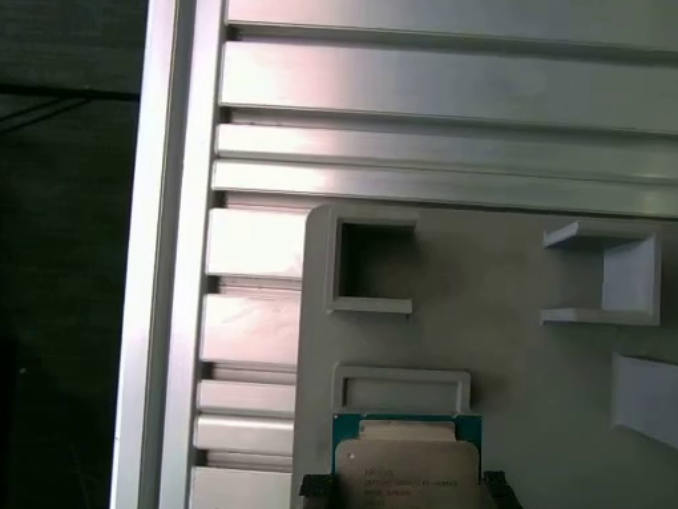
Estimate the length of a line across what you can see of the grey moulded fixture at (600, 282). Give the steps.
Real span ~ 3.9 cm
Endpoints: (600, 323), (602, 221)
Span in the image = sqrt((602 - 600)**2 + (323 - 221)**2) = 102 px
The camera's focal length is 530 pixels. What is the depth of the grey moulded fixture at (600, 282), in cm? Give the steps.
Distance from the camera = focal length * real span / span in the image = 530 * 3.9 / 102 = 20.3 cm
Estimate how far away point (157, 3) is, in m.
0.248
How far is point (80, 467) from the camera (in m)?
1.072
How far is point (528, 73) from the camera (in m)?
0.247
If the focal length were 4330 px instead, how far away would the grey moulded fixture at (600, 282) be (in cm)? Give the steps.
Distance from the camera = focal length * real span / span in the image = 4330 * 3.9 / 102 = 165.6 cm
